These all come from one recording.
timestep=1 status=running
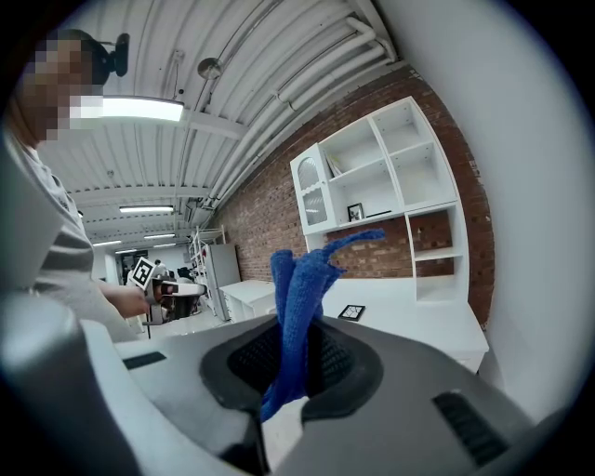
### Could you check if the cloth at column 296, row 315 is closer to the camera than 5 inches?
yes

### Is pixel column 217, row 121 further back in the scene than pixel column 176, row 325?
no

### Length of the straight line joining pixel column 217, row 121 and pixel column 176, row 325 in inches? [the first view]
about 141 inches

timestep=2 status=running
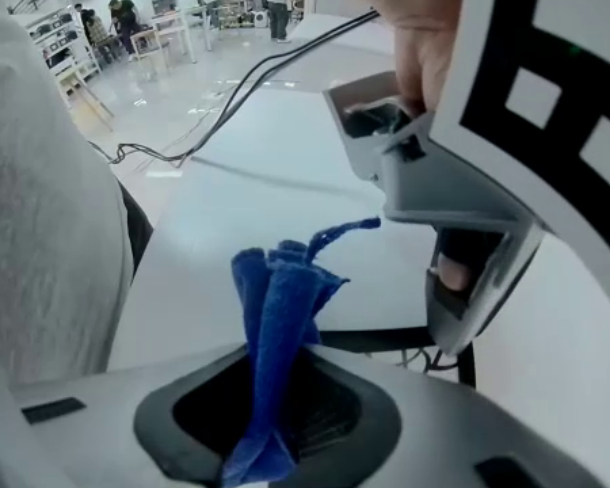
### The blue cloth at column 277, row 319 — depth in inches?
about 3 inches

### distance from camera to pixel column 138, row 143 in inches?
about 54 inches

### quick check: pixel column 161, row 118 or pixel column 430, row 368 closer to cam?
pixel column 430, row 368

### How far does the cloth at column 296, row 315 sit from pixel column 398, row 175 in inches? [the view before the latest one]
about 43 inches

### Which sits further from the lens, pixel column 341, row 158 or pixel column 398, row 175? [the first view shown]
pixel column 341, row 158

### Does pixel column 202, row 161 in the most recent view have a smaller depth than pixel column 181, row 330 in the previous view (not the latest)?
yes

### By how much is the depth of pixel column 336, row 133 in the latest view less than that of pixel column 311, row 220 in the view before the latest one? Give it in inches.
31 inches

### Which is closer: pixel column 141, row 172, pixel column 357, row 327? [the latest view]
pixel column 357, row 327

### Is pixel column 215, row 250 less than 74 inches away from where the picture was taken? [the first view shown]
no

